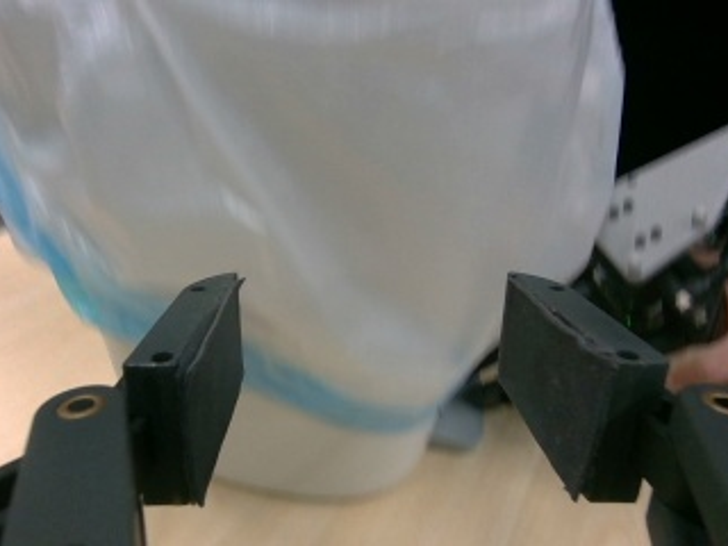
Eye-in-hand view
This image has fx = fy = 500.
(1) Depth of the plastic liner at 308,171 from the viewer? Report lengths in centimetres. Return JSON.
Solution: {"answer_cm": 13.9}
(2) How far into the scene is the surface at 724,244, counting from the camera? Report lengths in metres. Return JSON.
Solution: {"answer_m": 0.245}
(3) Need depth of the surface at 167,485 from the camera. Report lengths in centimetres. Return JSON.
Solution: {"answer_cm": 7.3}
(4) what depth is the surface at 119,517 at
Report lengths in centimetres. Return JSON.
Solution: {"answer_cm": 4.9}
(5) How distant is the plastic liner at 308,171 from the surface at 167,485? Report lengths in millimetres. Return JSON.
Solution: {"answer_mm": 91}
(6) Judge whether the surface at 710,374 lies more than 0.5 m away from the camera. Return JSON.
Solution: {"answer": false}
